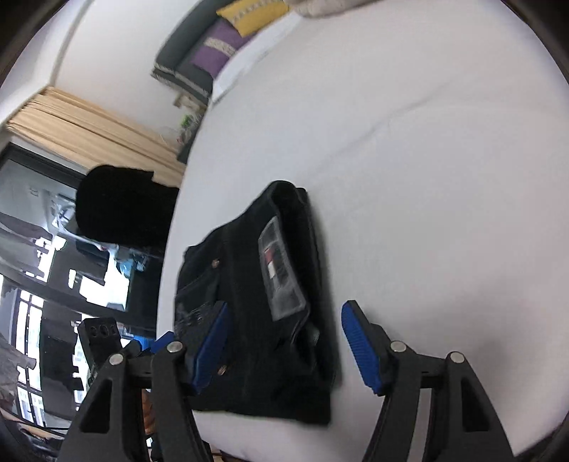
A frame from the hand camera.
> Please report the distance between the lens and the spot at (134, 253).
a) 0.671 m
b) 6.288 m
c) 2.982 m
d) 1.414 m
d) 1.414 m
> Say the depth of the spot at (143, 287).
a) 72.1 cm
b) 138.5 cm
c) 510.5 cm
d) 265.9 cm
b) 138.5 cm
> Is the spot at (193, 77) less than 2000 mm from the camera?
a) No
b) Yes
b) Yes
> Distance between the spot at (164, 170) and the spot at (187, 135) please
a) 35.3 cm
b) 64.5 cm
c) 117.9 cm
a) 35.3 cm
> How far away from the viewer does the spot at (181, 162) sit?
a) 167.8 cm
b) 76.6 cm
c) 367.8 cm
a) 167.8 cm
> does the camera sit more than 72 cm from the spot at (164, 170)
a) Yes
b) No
a) Yes
